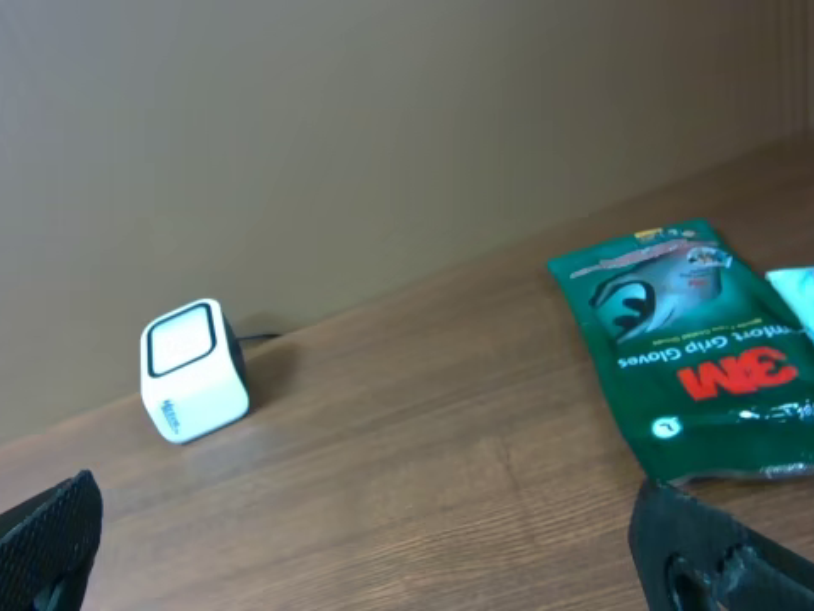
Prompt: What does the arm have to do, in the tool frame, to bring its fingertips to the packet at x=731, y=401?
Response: Right by 205 mm, down by 106 mm, forward by 187 mm

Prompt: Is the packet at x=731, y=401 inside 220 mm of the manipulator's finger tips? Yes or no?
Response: No

